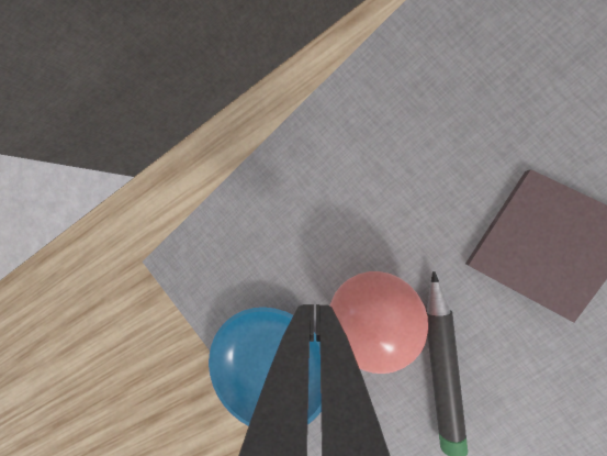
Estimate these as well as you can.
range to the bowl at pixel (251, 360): 0.210 metres
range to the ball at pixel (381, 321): 0.137 metres
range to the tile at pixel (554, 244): 0.160 metres
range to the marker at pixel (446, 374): 0.167 metres
